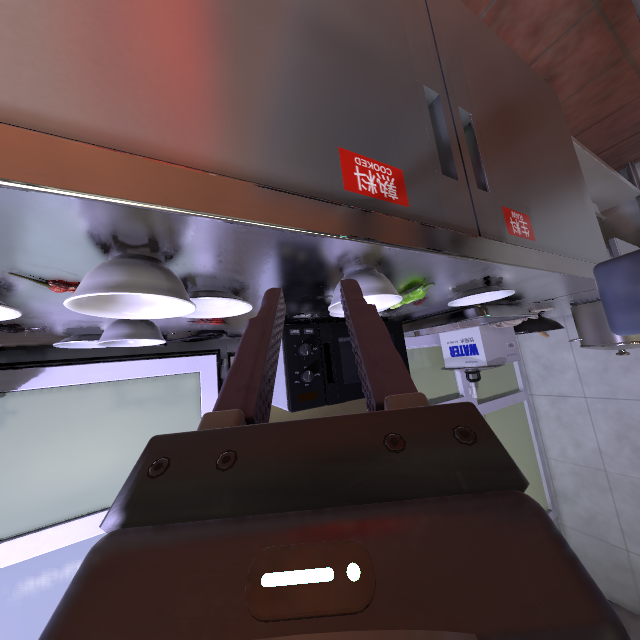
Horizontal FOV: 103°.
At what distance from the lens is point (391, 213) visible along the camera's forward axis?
1.106 feet

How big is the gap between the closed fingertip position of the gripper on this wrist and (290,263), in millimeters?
176

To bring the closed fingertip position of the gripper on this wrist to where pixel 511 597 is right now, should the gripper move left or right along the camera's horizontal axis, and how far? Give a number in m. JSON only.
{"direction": "right", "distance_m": 0.031}

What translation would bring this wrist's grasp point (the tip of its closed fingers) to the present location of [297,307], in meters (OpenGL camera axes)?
(-0.047, 0.012, -0.421)

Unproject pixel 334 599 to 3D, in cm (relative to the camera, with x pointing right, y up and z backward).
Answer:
(0.2, -3.9, -3.5)

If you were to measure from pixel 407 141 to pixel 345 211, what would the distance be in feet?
0.69

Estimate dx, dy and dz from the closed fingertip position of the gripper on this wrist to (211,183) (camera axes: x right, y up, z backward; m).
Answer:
(-0.089, 0.102, -0.053)

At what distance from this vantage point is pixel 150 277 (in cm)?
24.7

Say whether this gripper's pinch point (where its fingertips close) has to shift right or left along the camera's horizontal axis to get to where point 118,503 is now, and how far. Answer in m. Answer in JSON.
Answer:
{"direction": "left", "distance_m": 0.035}

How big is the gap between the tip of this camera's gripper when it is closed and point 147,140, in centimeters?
19.8

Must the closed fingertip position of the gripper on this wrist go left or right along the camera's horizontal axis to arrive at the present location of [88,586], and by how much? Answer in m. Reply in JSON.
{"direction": "left", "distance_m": 0.031}

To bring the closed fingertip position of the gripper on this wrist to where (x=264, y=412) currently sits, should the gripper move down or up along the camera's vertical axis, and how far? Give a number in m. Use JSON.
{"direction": "down", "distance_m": 0.049}

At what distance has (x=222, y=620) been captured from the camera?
0.115 ft

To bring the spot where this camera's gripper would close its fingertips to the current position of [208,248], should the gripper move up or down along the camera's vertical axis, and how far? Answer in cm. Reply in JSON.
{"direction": "up", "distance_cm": 5.9}

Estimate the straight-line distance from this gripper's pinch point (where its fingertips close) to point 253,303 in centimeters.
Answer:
36.5

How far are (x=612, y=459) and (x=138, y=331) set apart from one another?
100.88 inches

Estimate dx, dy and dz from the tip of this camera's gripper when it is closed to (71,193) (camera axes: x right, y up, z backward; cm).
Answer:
(-16.6, 7.0, -0.6)

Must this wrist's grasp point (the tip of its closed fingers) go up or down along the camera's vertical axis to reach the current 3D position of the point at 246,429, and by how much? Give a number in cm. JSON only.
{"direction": "down", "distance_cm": 4.3}

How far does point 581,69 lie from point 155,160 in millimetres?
1502

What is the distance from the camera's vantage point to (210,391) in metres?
0.84
